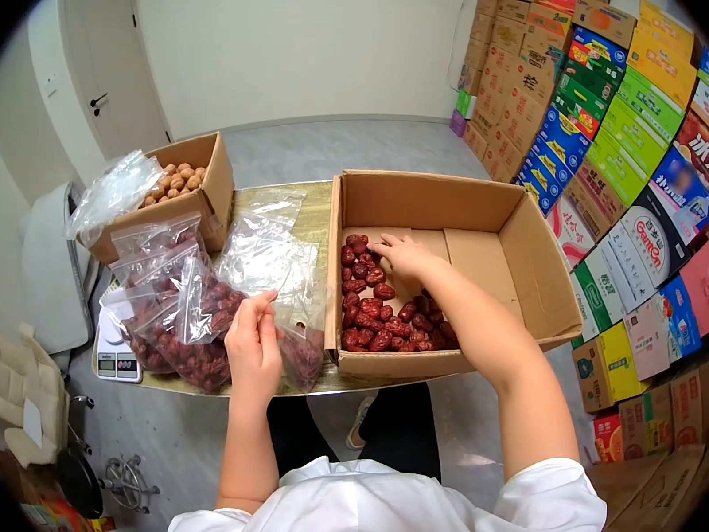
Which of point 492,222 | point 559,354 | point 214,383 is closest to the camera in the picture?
point 214,383

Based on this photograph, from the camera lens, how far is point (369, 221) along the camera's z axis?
594 millimetres

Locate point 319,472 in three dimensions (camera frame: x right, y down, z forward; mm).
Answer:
(-71, 412, 428)

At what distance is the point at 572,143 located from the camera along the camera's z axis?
1.078 metres

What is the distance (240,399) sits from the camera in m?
0.265

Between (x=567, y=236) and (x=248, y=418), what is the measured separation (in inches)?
66.83

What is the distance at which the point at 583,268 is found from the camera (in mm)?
1098

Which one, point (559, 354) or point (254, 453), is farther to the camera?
point (559, 354)

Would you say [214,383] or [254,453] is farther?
[214,383]

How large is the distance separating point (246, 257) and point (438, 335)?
0.421 metres

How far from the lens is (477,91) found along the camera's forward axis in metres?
1.926

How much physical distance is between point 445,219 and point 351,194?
0.717 feet

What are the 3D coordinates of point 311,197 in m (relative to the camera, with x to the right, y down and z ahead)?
(-0.112, -0.177, 0.685)

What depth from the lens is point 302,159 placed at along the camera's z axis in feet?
6.368

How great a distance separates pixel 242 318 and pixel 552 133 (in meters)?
1.831

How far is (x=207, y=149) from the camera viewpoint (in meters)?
0.545

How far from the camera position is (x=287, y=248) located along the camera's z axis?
582 mm

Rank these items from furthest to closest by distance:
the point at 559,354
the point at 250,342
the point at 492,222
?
the point at 559,354, the point at 492,222, the point at 250,342

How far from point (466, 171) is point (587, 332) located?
57.69 inches

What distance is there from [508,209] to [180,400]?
4.832ft

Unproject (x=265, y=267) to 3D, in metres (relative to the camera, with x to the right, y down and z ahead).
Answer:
(-0.187, 0.004, 0.552)

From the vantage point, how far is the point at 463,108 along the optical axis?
209.6cm
